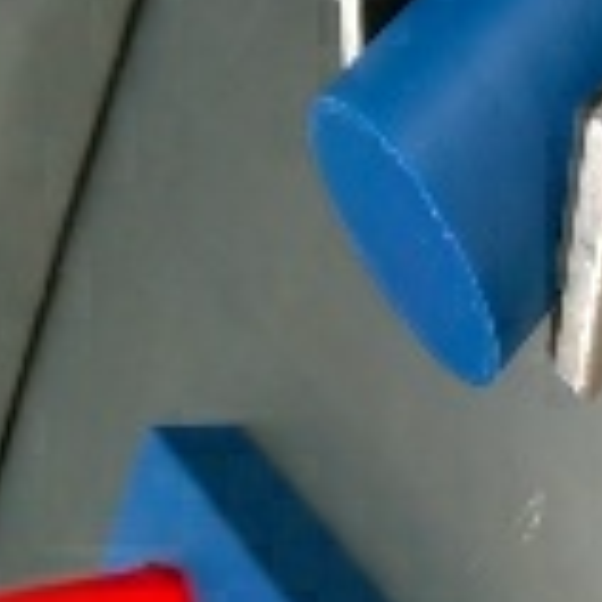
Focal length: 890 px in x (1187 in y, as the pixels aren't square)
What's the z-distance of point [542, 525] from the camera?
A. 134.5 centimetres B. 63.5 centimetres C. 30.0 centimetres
C
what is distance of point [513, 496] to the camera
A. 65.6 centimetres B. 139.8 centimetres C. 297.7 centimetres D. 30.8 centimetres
D
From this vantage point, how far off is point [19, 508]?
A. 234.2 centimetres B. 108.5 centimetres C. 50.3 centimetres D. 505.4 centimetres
C
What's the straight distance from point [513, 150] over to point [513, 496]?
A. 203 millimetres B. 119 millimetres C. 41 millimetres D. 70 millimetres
A
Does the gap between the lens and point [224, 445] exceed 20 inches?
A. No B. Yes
A
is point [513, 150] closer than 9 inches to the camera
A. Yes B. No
A
